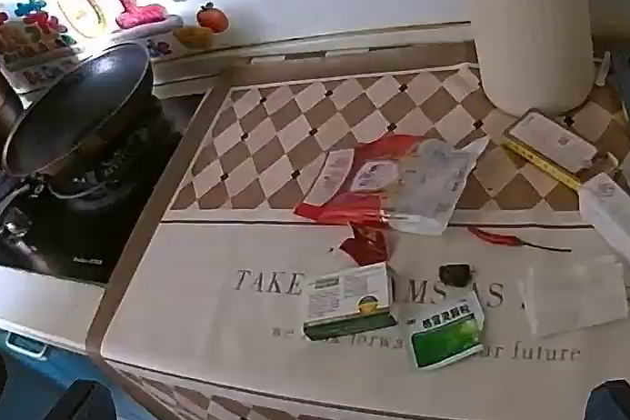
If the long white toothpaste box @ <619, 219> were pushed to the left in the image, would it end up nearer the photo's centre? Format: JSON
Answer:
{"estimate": "yes"}
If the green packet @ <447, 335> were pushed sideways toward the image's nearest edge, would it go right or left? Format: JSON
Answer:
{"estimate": "right"}
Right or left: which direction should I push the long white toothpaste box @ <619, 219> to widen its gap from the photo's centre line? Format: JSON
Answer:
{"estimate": "right"}
